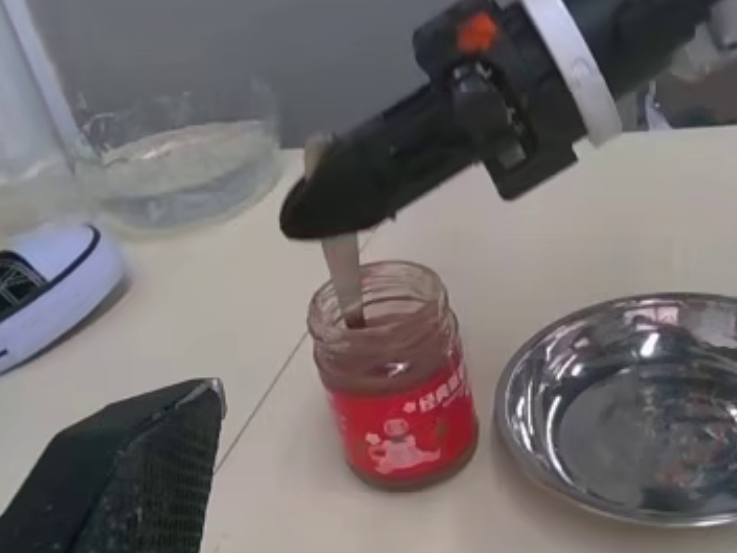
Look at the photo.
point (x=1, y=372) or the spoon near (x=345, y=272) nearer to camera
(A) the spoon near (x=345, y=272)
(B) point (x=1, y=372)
(A)
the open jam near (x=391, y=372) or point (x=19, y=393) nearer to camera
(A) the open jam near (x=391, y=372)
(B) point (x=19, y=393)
(A)
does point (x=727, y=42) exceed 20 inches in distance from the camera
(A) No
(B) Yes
(A)
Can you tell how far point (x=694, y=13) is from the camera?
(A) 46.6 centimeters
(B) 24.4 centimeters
(B)
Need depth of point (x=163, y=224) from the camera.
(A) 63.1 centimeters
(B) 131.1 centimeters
(A)
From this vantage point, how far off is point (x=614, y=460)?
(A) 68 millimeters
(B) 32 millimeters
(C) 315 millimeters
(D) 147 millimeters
(C)
